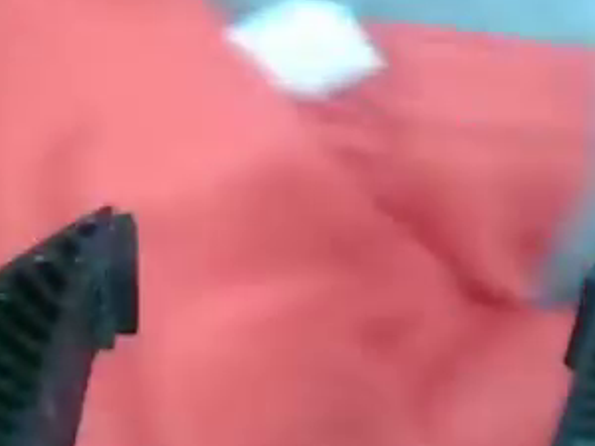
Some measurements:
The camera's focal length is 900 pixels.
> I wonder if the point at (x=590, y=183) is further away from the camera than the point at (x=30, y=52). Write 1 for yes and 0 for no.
1
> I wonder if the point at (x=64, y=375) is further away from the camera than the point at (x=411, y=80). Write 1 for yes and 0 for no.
0
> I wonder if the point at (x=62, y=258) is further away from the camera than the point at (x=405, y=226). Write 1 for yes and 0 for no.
0
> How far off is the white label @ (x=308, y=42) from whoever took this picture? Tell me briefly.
Looking through the camera, the white label @ (x=308, y=42) is about 17.4 cm away.
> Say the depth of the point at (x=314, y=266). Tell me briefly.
The point at (x=314, y=266) has a depth from the camera of 19.7 cm.
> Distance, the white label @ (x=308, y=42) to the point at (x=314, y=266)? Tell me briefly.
Measured point to point, the white label @ (x=308, y=42) and the point at (x=314, y=266) are 5.0 cm apart.
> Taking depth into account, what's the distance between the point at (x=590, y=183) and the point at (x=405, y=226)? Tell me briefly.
Measured in 3D, the distance from the point at (x=590, y=183) to the point at (x=405, y=226) is 3.8 cm.
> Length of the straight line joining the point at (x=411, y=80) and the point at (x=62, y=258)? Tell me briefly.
Measured point to point, the point at (x=411, y=80) and the point at (x=62, y=258) are 8.8 cm apart.
